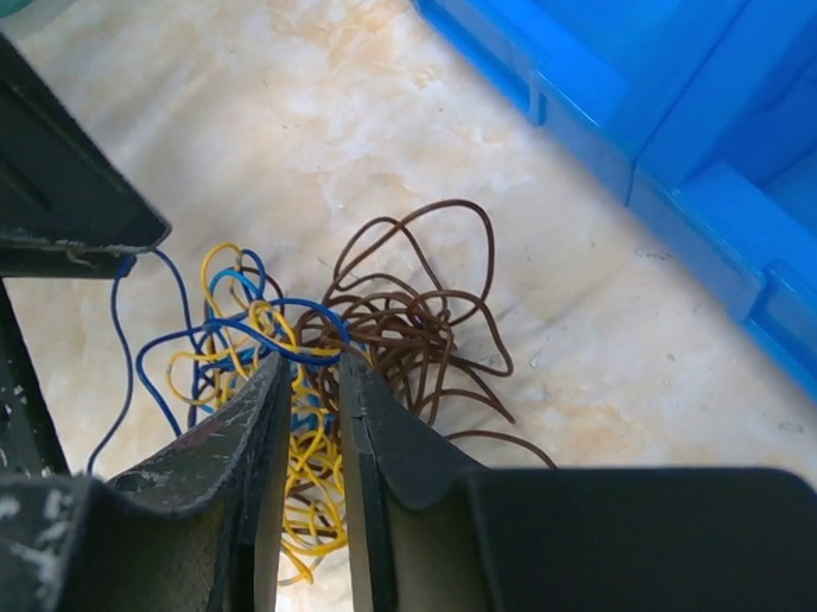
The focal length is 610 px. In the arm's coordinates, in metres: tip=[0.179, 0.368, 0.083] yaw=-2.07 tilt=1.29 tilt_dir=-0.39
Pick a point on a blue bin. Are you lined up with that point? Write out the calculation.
Blue bin: at (700, 57)
Going straight down, the gripper lands at: (392, 415)
Error right in the image ≈ 0.093 m
Error up in the image ≈ 0.057 m
Image right, in the arm's axes = (cos(yaw), sin(yaw)) = (cos(-2.07), sin(-2.07)) = (-0.479, -0.878)
Image up, in the arm's axes = (-sin(yaw), cos(yaw)) = (0.878, -0.479)
Move = error right × image right + error up × image up = 0.093 × (-0.479, -0.878) + 0.057 × (0.878, -0.479) = (0.005, -0.109) m
New position = tip + move = (0.179, 0.368) + (0.005, -0.109) = (0.184, 0.259) m
Distance to move = √(0.005² + (-0.109)²) = 0.109 m
Lined up (within 0.02 m)? 0.109 ≥ 0.02, so no
